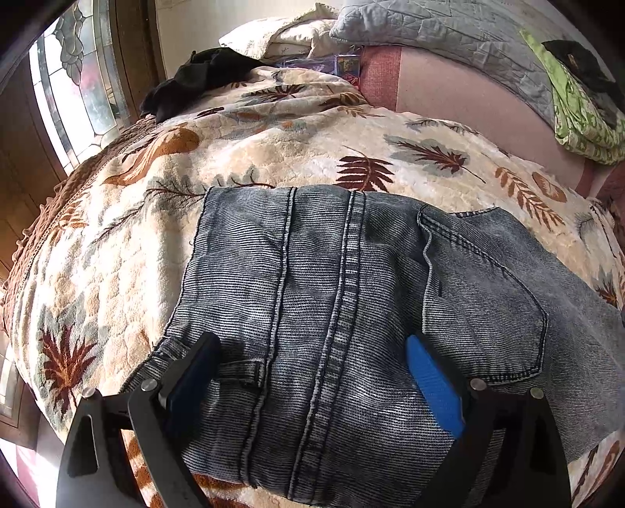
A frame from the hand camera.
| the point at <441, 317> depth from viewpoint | 111 mm. |
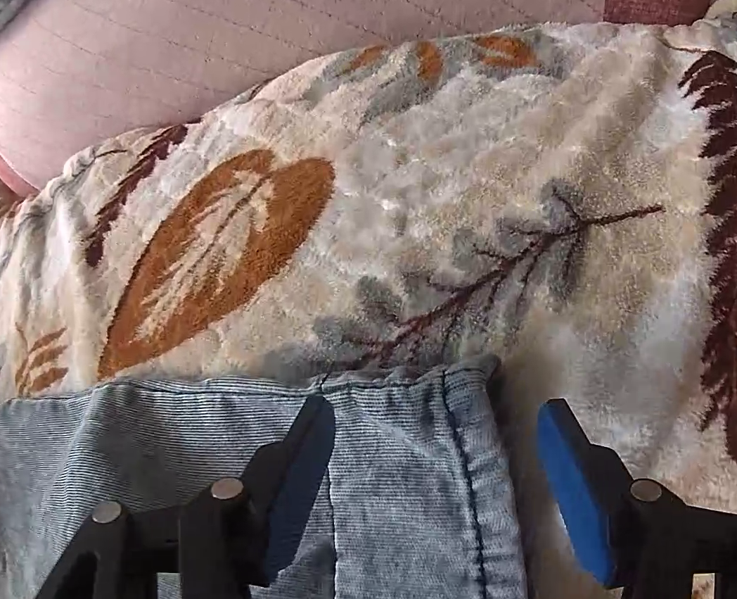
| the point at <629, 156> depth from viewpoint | 161 mm. |
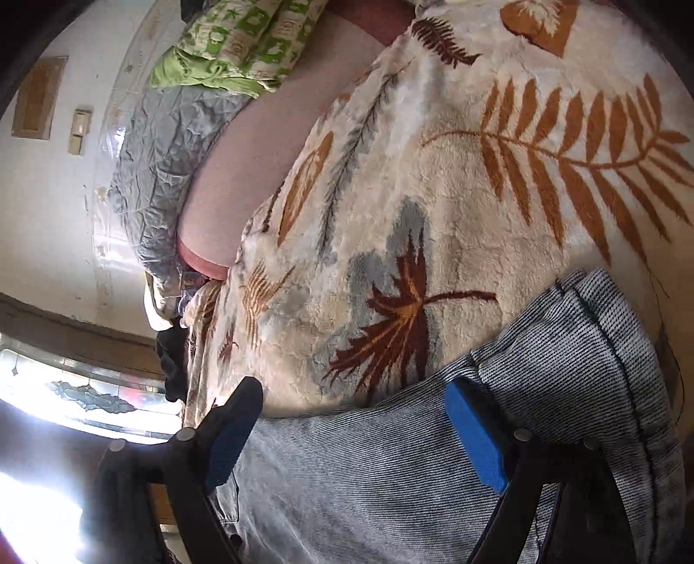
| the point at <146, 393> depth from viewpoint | 1037 mm. |
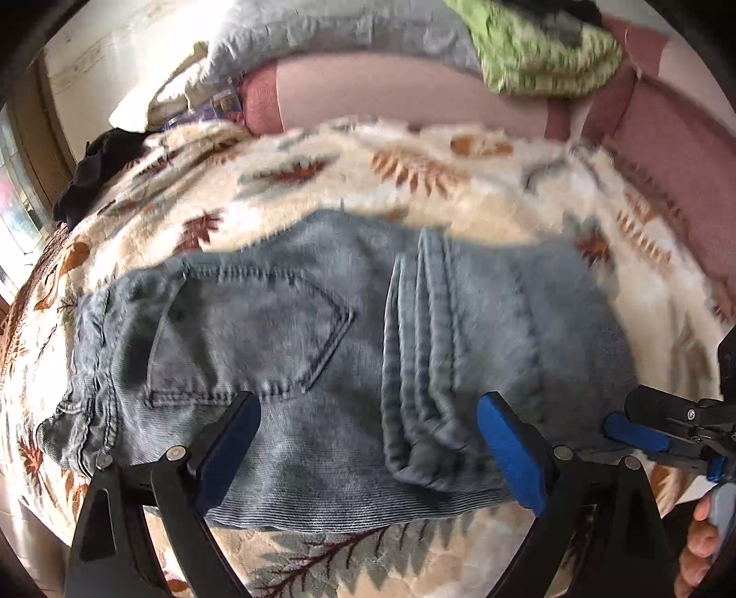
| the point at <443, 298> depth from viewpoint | 180 mm. |
